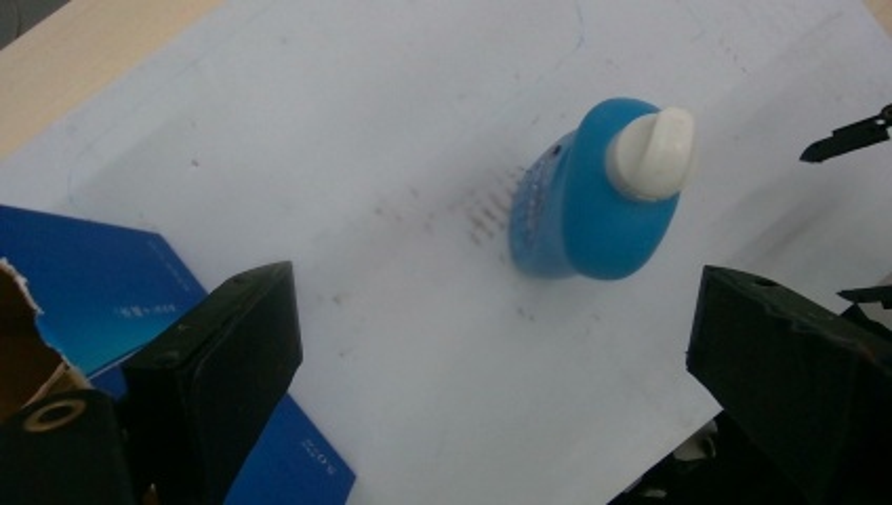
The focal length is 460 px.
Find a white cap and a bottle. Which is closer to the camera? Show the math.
White cap: pixel (651, 163), depth: about 16.9 cm
Bottle: pixel (596, 196), depth: about 19.3 cm
Compare the depths: 16.9 < 19.3
Closer: white cap
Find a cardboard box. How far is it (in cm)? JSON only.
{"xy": [99, 287], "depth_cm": 24.6}
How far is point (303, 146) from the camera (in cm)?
36.1
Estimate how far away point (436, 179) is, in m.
0.362
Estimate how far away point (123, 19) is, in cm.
37.0
